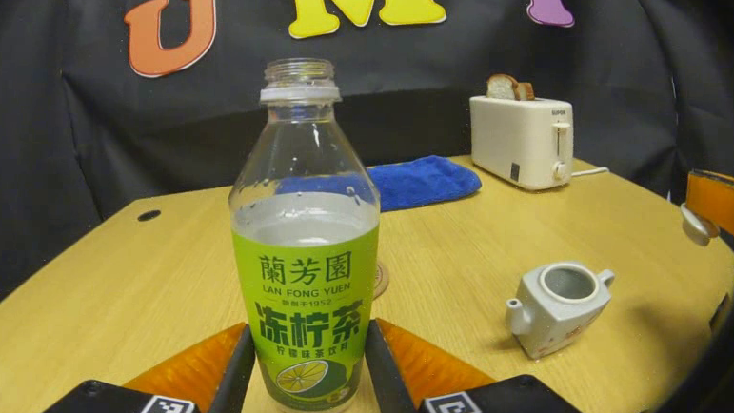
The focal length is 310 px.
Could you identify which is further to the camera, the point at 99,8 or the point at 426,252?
the point at 99,8

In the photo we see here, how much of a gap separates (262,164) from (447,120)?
576 mm

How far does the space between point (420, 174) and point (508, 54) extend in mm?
399

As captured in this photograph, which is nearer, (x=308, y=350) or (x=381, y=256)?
(x=308, y=350)

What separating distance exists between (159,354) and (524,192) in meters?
0.529

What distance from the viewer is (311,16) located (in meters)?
0.489

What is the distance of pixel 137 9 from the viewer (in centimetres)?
44.0

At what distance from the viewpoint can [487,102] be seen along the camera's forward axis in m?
0.485

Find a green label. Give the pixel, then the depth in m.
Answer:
(305, 254), 0.095 m

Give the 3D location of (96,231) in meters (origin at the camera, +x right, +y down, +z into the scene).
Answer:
(-0.535, 0.061, 0.431)

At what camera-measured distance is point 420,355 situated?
111 millimetres

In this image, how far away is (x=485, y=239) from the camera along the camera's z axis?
1.091 ft

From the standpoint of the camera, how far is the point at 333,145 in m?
0.103

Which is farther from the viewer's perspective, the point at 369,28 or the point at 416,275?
the point at 369,28

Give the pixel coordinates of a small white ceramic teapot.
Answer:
(557,307)

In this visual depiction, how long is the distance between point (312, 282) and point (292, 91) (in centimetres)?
7.4

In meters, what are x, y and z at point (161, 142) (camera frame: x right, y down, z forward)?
(-0.473, -0.175, 0.578)

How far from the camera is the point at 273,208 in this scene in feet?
0.310

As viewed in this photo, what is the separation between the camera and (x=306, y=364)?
0.111 meters
